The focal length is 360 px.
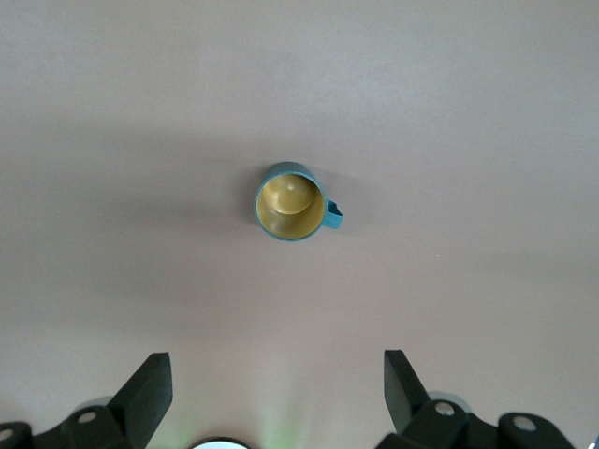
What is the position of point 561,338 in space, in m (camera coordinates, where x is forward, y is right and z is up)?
(0.587, 0.424, -0.184)

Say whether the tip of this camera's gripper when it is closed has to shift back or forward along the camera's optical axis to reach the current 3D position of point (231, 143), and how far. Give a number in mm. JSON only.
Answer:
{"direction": "forward", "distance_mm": 310}

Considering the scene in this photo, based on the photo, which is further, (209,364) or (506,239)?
(209,364)

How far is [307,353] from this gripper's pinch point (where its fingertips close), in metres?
0.439

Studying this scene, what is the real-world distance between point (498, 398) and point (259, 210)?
1.739 ft

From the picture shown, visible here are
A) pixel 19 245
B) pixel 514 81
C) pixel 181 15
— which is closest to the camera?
pixel 181 15

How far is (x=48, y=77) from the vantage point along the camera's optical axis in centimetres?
44.0

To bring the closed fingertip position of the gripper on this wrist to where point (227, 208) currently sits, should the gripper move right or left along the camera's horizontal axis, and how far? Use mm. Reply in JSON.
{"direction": "left", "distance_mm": 91}

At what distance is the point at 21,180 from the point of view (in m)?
0.477

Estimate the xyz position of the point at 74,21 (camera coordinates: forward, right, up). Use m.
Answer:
(0.423, -0.268, 0.241)

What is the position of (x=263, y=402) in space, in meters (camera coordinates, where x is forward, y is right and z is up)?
(0.606, -0.064, -0.297)

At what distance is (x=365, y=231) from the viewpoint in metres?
0.518

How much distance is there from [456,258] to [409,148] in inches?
7.19

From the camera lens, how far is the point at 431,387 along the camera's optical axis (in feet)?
1.995

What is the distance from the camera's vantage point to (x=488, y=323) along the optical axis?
0.573 metres

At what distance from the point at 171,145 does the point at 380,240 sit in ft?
1.031

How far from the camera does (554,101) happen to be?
47.1cm

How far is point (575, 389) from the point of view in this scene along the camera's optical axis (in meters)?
0.620

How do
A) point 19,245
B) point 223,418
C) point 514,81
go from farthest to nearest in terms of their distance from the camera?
point 223,418, point 19,245, point 514,81

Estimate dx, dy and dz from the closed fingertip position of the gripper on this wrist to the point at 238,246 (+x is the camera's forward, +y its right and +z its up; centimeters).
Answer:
(35.4, -8.0, 3.1)

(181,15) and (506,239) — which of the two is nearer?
(181,15)

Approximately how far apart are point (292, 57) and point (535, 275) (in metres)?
0.477

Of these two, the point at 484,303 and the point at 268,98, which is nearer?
the point at 268,98

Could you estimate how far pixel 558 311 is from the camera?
57.1cm

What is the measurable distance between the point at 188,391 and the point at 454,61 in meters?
0.627

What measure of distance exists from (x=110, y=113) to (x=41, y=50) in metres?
0.101

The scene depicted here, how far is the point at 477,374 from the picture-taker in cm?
60.4
